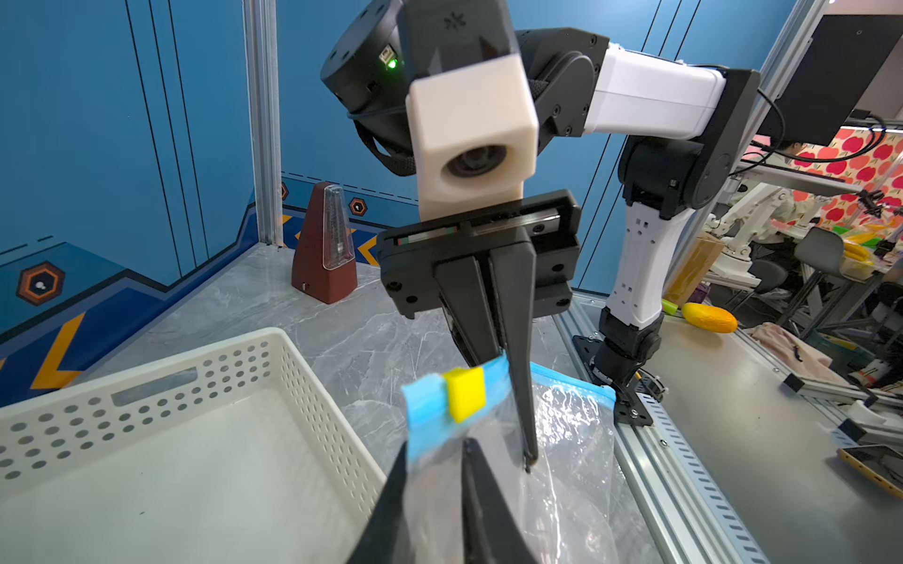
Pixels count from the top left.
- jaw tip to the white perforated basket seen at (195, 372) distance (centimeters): 38.5
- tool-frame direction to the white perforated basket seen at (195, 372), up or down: down
